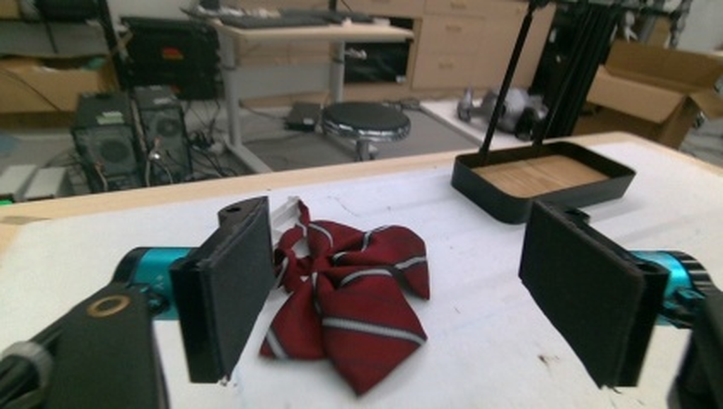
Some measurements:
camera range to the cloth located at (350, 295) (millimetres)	220
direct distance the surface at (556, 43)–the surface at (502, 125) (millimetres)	1463
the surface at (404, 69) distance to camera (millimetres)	2943
